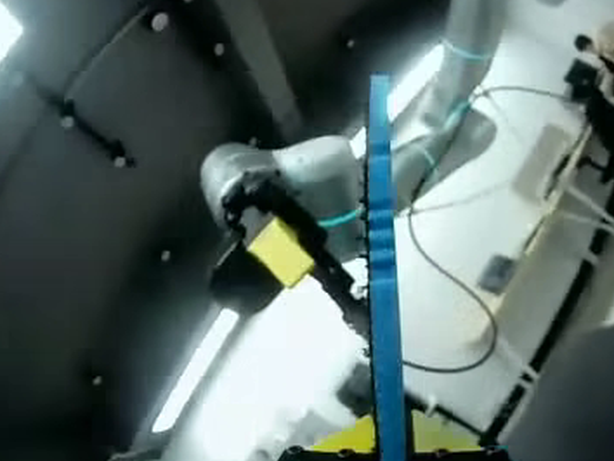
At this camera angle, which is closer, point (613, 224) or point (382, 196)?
point (382, 196)

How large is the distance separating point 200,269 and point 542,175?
11.349ft

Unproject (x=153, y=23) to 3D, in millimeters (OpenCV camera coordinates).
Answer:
(-1030, -1283, 1881)

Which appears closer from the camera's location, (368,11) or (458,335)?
(458,335)

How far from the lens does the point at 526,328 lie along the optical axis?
2675mm

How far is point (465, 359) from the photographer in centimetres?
267.8

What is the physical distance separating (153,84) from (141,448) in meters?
3.251

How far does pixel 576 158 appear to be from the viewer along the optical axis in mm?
2468

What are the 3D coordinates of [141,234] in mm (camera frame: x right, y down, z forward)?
(-1403, -2, 2863)

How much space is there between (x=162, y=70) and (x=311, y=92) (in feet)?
5.665

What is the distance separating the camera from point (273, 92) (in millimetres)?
2770

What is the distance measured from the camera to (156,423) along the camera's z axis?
273.9cm

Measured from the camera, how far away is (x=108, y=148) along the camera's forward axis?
2109 millimetres

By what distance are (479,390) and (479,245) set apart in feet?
4.253

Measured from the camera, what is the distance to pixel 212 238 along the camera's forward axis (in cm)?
348.4

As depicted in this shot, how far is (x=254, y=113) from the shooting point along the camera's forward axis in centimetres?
311.7
